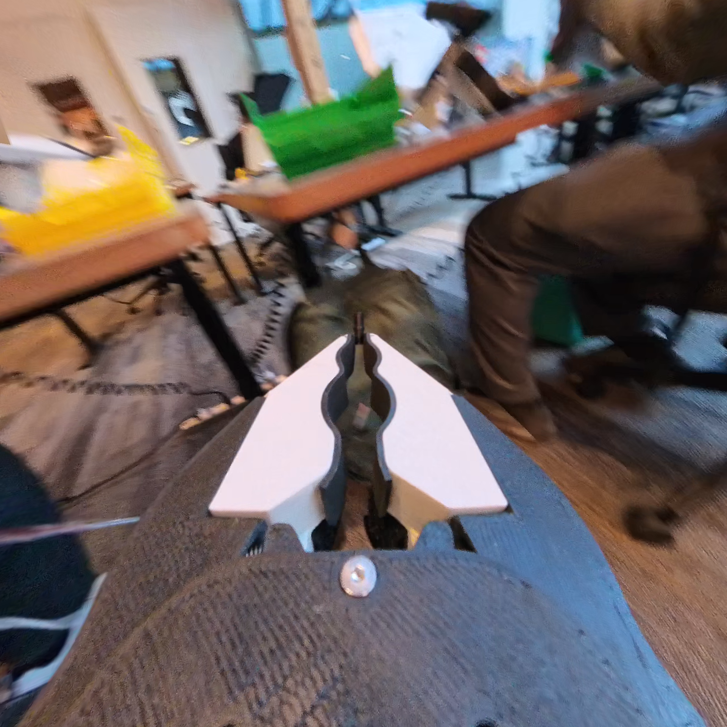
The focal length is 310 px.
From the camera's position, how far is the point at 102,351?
7.110ft

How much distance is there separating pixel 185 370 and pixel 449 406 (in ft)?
6.064

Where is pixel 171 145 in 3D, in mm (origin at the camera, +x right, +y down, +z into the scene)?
(-2366, -2693, 3763)

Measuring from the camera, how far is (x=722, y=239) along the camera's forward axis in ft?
1.175

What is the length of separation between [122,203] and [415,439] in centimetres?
54.5

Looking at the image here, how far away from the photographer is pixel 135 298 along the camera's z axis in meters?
2.924

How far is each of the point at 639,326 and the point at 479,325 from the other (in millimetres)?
422

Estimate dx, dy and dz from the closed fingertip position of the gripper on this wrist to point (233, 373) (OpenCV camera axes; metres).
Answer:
(-0.327, 0.037, 0.615)

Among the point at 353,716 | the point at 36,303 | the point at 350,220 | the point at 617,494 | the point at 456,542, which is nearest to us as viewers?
the point at 353,716

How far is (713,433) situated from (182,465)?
4.950 feet

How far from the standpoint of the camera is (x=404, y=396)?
0.313 ft

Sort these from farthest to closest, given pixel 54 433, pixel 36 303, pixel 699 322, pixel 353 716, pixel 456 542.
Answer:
pixel 54 433
pixel 699 322
pixel 36 303
pixel 456 542
pixel 353 716

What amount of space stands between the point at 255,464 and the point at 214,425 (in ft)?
4.104

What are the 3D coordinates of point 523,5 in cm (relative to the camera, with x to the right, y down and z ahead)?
(230.8, -518.3, 441.1)

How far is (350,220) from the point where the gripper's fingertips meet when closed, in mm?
410

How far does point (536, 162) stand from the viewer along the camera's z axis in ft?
10.680

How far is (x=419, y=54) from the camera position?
873mm

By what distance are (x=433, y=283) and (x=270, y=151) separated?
1355 millimetres

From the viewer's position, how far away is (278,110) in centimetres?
177.0

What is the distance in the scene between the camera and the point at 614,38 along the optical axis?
0.378 m

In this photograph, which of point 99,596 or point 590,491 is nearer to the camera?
point 99,596

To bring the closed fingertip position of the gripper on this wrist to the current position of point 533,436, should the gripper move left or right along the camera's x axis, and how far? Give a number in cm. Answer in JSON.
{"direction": "right", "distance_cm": 43.8}

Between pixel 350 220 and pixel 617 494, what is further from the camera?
pixel 617 494

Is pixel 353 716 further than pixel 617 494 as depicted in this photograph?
No

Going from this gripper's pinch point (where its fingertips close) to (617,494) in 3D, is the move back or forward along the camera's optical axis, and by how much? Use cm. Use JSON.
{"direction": "forward", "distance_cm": 50.1}

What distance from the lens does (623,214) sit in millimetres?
402

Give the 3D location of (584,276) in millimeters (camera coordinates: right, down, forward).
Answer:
(383, -151, 528)
